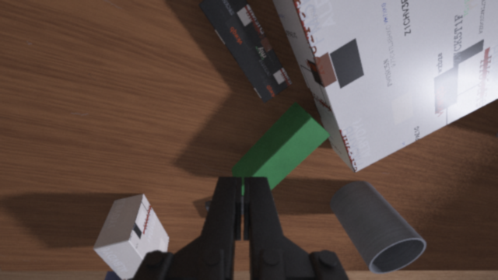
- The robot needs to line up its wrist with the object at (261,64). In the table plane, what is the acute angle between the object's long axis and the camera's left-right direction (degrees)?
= 57
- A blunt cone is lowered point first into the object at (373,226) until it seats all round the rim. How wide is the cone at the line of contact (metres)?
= 0.063
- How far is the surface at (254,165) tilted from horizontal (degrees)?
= 90
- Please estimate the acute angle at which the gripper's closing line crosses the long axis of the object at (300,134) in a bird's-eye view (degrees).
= 50
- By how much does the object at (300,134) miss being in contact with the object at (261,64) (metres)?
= 0.026
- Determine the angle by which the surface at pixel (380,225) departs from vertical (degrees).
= 0
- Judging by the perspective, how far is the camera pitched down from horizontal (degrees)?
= 57
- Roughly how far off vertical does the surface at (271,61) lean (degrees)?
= 90
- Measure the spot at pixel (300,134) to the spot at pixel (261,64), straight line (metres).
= 0.070
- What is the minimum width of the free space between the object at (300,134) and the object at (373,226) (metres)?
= 0.121
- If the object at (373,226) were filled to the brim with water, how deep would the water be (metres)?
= 0.087
